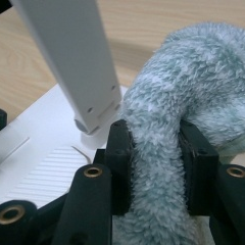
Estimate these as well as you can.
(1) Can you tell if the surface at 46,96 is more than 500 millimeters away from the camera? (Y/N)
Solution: N
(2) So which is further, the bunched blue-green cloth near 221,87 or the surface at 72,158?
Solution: surface at 72,158
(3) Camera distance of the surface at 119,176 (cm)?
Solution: 7.4
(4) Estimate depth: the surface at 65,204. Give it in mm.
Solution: 56
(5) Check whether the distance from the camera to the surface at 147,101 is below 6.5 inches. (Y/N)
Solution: Y
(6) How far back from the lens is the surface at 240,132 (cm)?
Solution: 9.1
